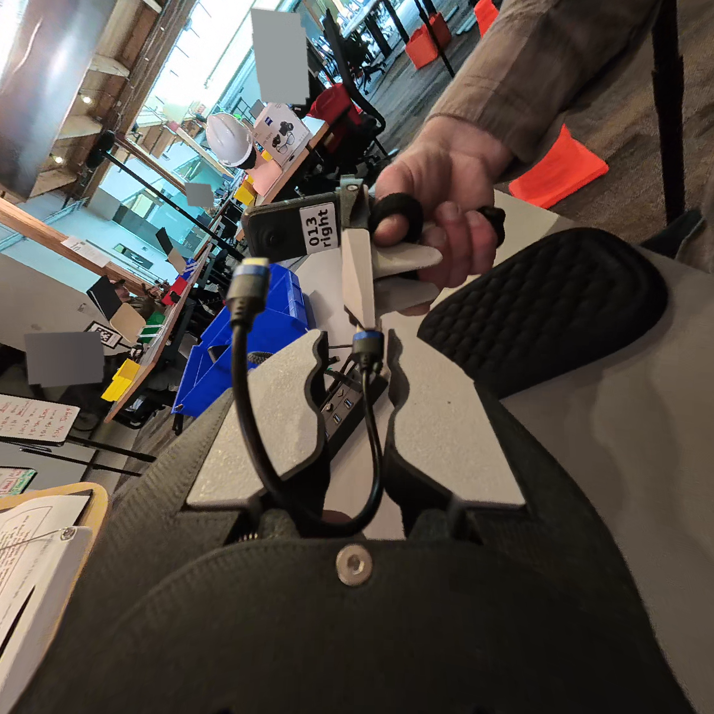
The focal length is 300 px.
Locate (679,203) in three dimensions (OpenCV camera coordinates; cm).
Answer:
(66.2, -31.4, 61.5)

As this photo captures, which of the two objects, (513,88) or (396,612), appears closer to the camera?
(396,612)

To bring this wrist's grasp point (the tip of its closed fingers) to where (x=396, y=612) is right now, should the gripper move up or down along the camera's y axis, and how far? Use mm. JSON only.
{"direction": "down", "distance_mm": 48}

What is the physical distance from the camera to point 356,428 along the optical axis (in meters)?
0.344

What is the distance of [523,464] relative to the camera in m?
0.069

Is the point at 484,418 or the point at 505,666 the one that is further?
the point at 484,418

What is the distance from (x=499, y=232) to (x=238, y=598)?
0.252m

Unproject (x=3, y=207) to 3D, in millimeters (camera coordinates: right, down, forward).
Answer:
(-3844, -1624, 3258)

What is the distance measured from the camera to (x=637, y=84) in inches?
49.33

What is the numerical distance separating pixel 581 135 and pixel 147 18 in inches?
283.78

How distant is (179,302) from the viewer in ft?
8.814

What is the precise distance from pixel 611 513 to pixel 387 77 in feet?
20.750

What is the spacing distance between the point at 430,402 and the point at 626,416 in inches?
6.97

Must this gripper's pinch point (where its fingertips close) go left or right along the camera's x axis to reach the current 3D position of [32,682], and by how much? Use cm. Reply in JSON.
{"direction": "left", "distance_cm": 4.5}

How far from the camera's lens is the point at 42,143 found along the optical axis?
3178mm

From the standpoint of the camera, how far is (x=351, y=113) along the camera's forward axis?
203.1cm

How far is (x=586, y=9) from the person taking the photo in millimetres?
199

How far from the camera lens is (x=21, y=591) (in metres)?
0.255

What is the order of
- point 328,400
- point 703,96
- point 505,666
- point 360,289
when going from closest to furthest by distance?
point 505,666 → point 360,289 → point 328,400 → point 703,96

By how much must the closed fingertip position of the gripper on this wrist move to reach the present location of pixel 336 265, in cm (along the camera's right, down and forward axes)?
(-4.2, -17.6, 46.6)

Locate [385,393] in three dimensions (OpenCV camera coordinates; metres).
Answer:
(0.033, 0.041, 0.339)

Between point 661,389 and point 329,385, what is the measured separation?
1.071ft

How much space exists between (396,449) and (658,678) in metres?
0.050

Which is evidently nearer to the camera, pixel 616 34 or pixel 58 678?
pixel 58 678

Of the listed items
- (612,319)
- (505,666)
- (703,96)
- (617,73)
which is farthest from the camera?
(703,96)

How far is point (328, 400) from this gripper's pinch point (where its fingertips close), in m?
0.254

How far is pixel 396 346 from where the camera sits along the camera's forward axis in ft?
0.372
